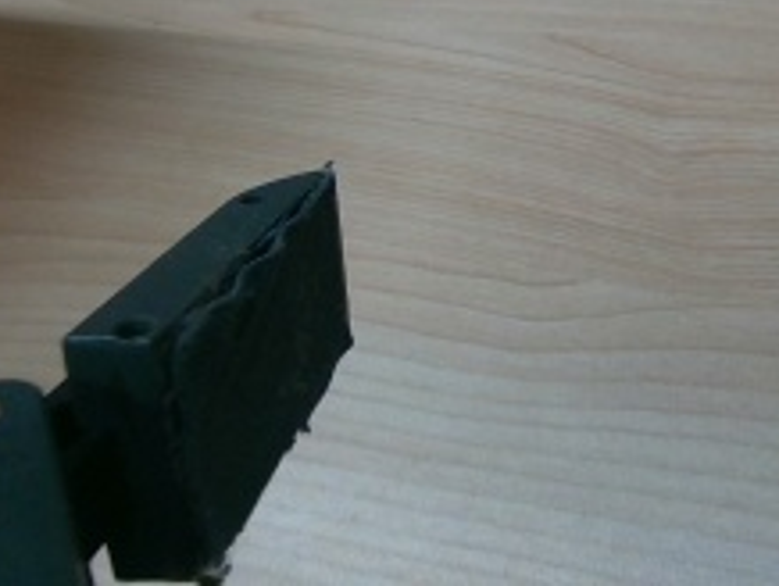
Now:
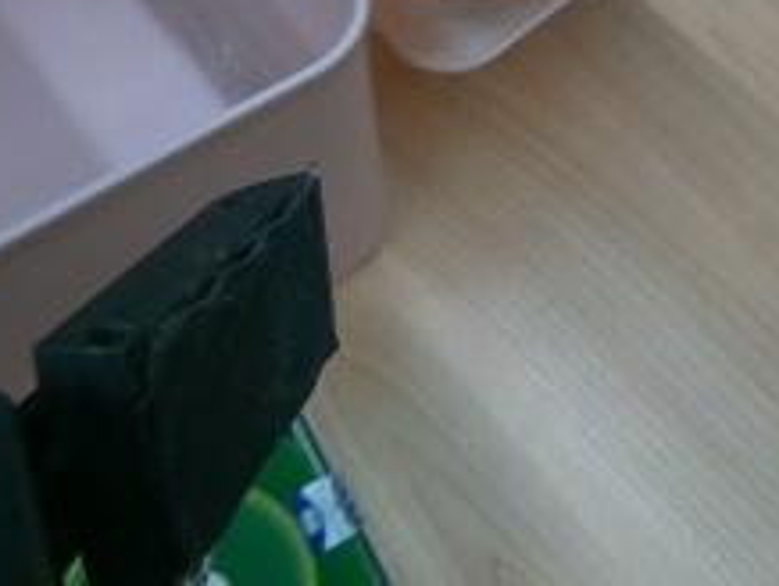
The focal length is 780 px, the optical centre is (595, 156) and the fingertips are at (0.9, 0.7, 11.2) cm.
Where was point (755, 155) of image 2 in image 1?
[347, 100]
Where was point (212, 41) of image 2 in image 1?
out of view
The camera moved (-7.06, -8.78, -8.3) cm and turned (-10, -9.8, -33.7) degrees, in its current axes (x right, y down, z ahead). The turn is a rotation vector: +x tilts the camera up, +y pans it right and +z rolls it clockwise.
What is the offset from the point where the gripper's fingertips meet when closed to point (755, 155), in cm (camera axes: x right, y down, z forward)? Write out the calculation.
Match in image 1: (347, 100)
Lens distortion: small
Corrected for the turn = (347, 100) rotated by (10, 9.8, 33.7) degrees = (585, -121)
Parallax in y = -121 − 155 = -276 px
Pixels from centre = -121 − 156 = -277 px
Depth = (focal length × move down − pixels from centre × move ahead) ÷ parallax = (780 × (-8.78) − (-277) × (-8.3)) ÷ (-276) = (-6848.4 − 2299.1) ÷ (-276) = -9147.5 ÷ (-276) = 33.1 cm
Right of the camera = (x − centre x) × depth ÷ focal length = (755 − 595) × 33.1 ÷ 780 = 6.8 cm
Down from the camera = (y − centre y) × depth ÷ focal length = (155 − 156) × 33.1 ÷ 780 = 0.0 cm
From the fingertips = (right, down, depth) − fingertips = (6.8, 0.0, 33.1) − (0.9, 0.7, 11.2) = (5.9, -0.7, 21.9) cm
Between the fingers? no
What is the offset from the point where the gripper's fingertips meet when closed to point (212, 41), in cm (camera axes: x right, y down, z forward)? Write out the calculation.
Match in image 1: out of view, so can't triangulate
Depth ≈ 30.8 cm
Right of the camera = (x − centre x) × depth ÷ focal length = (212 − 595) × 30.8 ÷ 780 = -15.1 cm
Down from the camera = (y − centre y) × depth ÷ focal length = (41 − 156) × 30.8 ÷ 780 = -4.5 cm
From the fingertips = (right, down, depth) − fingertips = (-15.1, -4.5, 30.8) − (0.9, 0.7, 11.2) = (-16.0, -5.2, 19.6) cm
Between the fingers? no
